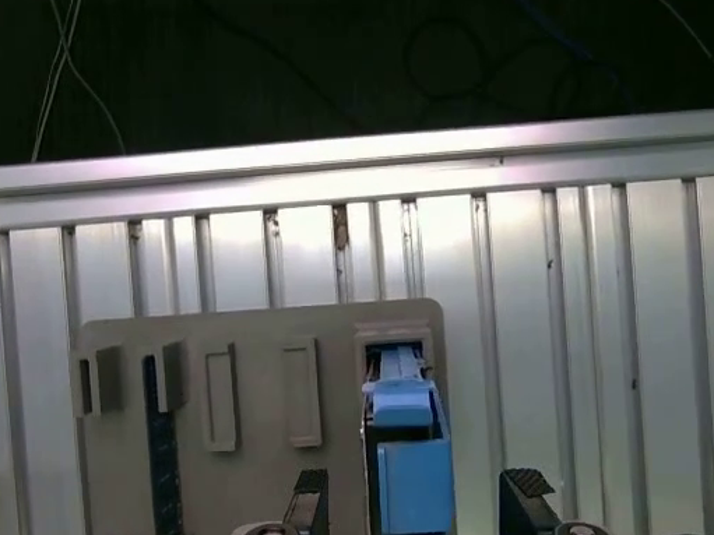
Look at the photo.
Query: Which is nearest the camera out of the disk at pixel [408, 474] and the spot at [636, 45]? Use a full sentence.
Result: Between the disk at pixel [408, 474] and the spot at [636, 45], the lens is nearest to the disk at pixel [408, 474].
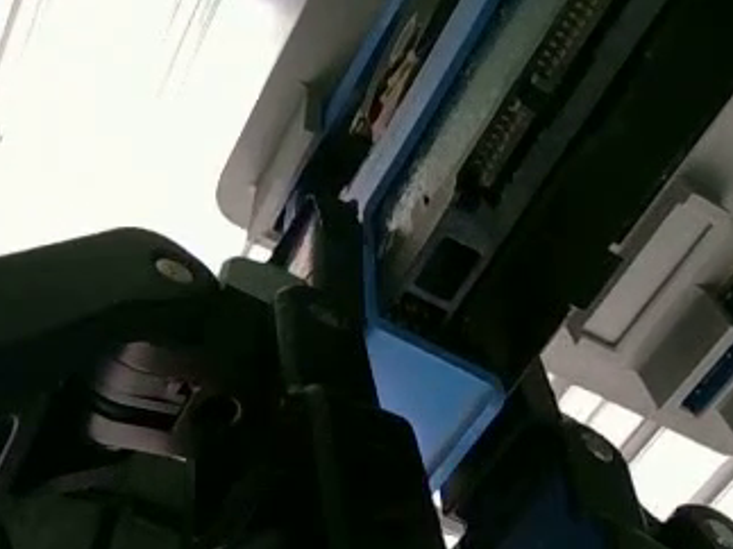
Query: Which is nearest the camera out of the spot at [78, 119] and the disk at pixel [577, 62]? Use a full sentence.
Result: Between the spot at [78, 119] and the disk at pixel [577, 62], the lens is nearest to the disk at pixel [577, 62].
